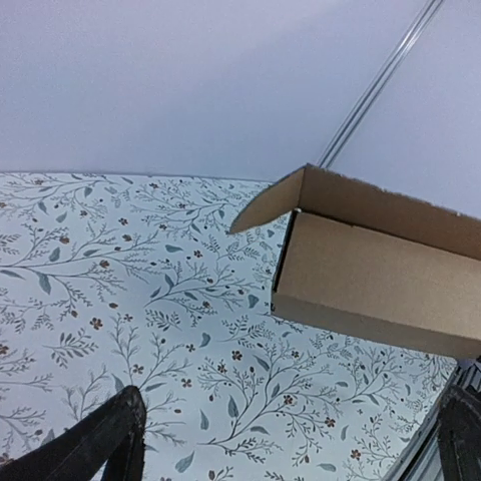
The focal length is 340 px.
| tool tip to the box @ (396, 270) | 15.6 cm |
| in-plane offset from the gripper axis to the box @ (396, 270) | right 7.2 cm / down 3.1 cm |
